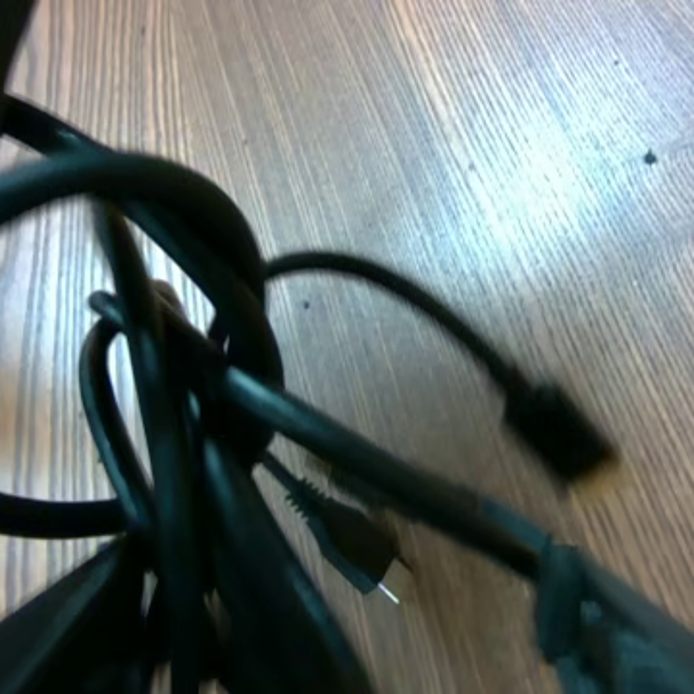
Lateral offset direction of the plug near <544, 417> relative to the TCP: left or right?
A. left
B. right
B
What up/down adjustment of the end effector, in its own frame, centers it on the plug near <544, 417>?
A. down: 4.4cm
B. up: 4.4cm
A
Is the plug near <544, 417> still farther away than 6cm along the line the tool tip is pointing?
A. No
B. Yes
B
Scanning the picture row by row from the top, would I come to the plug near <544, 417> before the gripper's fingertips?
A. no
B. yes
B
